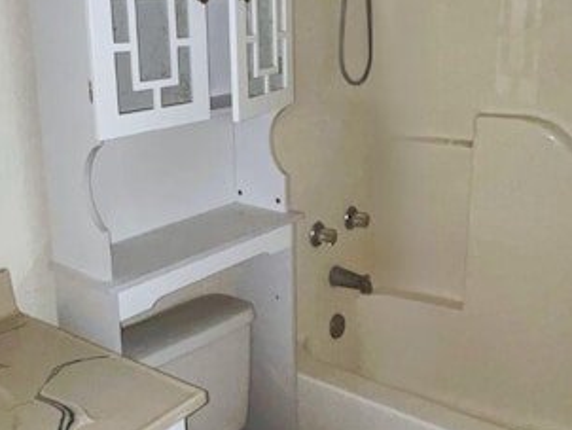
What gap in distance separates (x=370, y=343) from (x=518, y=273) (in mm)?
530

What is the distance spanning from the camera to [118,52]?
1104 mm

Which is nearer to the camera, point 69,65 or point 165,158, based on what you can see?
point 69,65

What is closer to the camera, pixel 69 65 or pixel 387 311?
pixel 69 65

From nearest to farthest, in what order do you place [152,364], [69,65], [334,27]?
[69,65] → [152,364] → [334,27]

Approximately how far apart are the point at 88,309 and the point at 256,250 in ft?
1.28

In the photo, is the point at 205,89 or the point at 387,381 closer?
the point at 205,89

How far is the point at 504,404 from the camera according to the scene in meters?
1.97

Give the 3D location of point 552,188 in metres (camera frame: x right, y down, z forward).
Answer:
(0.76, -0.08, 1.77)

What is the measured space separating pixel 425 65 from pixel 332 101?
0.36 metres

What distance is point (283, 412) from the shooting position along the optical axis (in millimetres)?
1750

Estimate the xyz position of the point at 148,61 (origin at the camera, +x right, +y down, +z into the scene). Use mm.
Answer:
(-255, -288, 1176)

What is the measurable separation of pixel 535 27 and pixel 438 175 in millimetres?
536

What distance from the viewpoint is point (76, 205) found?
1.22m

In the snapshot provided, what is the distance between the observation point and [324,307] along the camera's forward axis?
189cm

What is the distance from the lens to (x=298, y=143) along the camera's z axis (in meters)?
1.73

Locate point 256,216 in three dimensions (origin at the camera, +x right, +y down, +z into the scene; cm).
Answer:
(-7, 0, 158)

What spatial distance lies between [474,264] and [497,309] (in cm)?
15

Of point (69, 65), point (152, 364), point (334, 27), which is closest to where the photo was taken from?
point (69, 65)

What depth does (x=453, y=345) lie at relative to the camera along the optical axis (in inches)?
79.7

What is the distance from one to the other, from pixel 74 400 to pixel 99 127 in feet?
1.45

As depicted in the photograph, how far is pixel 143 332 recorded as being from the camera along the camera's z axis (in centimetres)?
145

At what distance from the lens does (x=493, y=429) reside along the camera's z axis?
4.67 feet
